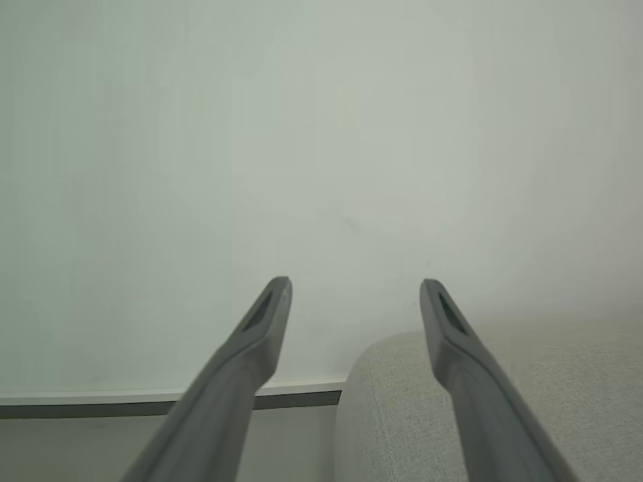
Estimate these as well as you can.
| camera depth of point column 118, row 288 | 66.0 cm. |
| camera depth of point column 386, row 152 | 59.1 cm. |
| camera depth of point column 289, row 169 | 59.8 cm. |
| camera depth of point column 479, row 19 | 52.6 cm. |
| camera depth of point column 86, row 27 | 53.1 cm. |
